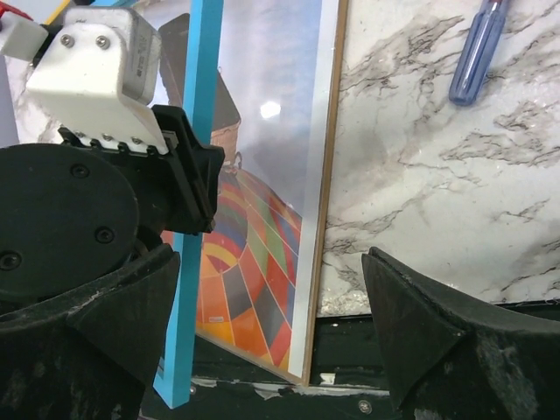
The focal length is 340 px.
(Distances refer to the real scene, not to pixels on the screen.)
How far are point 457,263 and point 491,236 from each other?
0.102 ft

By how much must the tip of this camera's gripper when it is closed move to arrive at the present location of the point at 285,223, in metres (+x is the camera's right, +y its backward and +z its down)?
(0.009, -0.191, -0.009)

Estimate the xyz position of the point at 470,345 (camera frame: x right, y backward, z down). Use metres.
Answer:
(0.035, -0.064, 0.025)

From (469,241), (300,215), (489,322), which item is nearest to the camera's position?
(489,322)

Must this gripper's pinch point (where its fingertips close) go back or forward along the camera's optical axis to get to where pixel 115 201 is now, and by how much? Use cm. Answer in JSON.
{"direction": "back", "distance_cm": 2.6}

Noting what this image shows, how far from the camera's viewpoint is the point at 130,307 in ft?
0.341

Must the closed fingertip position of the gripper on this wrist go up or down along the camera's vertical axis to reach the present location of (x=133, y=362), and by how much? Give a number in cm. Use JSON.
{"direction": "down", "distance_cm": 2.7}

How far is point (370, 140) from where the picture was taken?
290mm

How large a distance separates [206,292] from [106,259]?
12.23 inches

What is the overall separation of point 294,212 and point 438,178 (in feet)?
0.435

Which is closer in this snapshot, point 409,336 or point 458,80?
point 409,336

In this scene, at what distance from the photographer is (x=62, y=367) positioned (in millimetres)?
72

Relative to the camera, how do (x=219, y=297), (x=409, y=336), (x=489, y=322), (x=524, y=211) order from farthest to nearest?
(x=219, y=297) → (x=524, y=211) → (x=409, y=336) → (x=489, y=322)

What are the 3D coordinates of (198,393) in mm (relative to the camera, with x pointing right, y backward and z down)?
(-108, -435, 231)

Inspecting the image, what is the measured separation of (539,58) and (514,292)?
0.520 ft

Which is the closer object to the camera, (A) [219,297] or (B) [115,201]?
(B) [115,201]

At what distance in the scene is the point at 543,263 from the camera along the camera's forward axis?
0.228 m

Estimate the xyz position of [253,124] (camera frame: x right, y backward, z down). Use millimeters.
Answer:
(-30, -354, -91)

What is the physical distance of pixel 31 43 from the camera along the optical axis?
0.156m

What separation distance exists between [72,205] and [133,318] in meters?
0.044

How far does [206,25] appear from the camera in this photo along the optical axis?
0.264 metres

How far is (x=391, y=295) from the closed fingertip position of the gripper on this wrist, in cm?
5.7

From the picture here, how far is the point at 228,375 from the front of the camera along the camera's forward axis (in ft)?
1.323

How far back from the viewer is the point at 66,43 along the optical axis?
0.156m

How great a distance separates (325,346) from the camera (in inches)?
12.88

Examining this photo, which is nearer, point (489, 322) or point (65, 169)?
point (489, 322)
